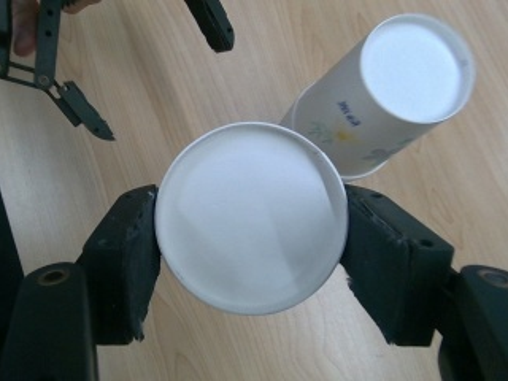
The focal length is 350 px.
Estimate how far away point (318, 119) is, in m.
0.20
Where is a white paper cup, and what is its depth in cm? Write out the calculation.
Position in the image: (397, 86)
Edge pixels: (348, 54), (421, 135)
Span in the image = sqrt((421 - 348)**2 + (135 - 54)**2) = 109 px
Real span ~ 5.2 cm
Depth = focal length * real span / span in the image = 350 * 5.2 / 109 = 16.7 cm
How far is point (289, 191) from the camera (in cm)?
9.4
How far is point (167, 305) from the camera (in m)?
0.30
